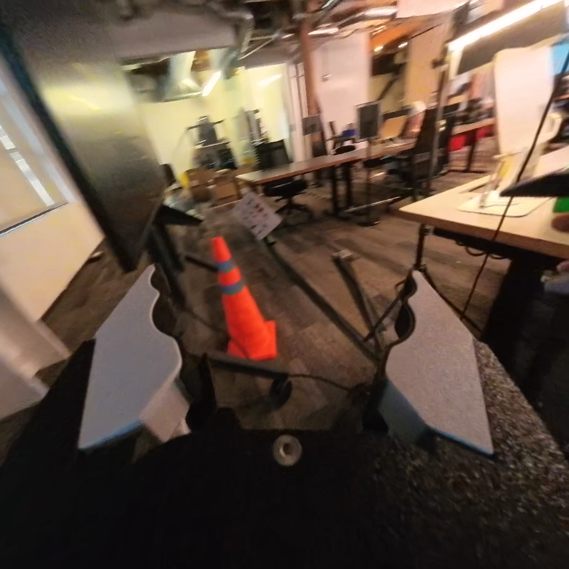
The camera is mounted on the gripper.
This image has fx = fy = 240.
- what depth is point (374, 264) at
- 2.03m
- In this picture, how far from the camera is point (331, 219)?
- 3.18m
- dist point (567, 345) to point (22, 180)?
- 4.50m
